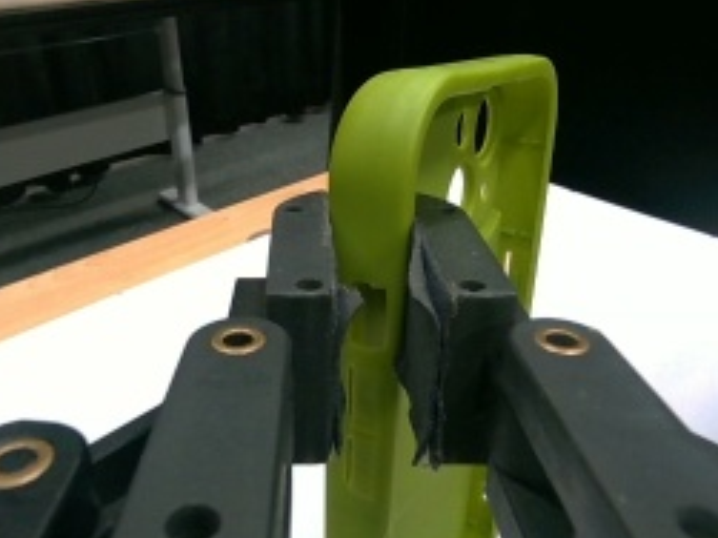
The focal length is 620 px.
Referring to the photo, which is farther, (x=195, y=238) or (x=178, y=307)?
(x=195, y=238)

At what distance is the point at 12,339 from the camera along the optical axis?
0.383 metres

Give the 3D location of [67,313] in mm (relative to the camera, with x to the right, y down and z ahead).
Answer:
(-213, 32, 440)

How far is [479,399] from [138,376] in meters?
0.315

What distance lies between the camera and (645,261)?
490 mm

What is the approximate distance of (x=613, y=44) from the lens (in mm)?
1106

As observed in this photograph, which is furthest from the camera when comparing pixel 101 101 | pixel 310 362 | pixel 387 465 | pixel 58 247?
pixel 101 101

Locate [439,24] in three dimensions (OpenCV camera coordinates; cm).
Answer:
(18.2, -56.3, 144.4)

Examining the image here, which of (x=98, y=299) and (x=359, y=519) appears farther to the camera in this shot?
(x=98, y=299)

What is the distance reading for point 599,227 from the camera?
536 millimetres

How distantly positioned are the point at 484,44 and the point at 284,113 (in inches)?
53.51

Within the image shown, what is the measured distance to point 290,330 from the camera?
81 mm

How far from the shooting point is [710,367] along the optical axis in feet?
1.265

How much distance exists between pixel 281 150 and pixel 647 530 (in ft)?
7.886

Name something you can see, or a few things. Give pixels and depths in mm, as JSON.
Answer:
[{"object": "green phone case", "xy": [376, 167], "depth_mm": 94}]

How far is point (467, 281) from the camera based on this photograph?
0.082 metres

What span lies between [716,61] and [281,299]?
1094mm

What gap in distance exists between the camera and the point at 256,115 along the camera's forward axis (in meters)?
2.490
